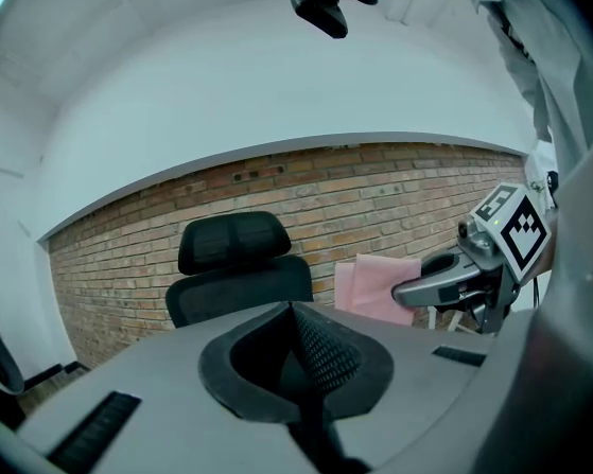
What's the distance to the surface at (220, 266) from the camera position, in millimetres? 507 millimetres.
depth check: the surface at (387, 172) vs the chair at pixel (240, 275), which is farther The surface at (387, 172).
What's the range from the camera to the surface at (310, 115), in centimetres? 54.5 centimetres.
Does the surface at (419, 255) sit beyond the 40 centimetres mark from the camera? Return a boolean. True
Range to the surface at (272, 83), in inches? 20.8 inches.
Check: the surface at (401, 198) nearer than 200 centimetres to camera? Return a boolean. True
